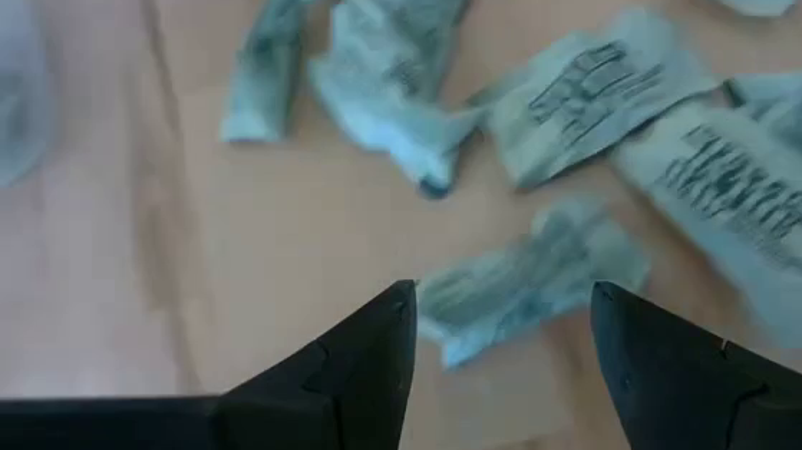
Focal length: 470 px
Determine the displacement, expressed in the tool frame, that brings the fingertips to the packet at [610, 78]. right: 0.028 metres, up: 0.050 metres and forward: 0.031 metres
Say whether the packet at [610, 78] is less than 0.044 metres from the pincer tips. no
